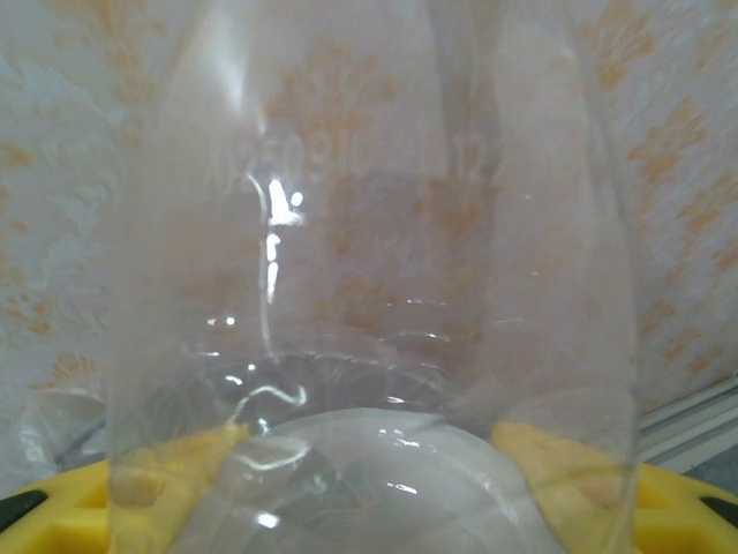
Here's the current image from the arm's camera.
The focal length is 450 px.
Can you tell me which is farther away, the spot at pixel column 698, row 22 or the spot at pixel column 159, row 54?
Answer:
the spot at pixel column 698, row 22
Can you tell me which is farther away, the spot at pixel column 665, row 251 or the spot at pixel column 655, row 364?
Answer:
the spot at pixel column 655, row 364
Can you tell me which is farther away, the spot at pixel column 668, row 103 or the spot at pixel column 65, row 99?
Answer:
the spot at pixel column 668, row 103
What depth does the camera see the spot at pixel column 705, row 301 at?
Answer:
around 43.1 cm
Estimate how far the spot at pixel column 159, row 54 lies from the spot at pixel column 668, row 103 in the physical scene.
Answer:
around 26.2 cm
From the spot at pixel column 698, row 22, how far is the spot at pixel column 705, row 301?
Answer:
around 30.0 cm
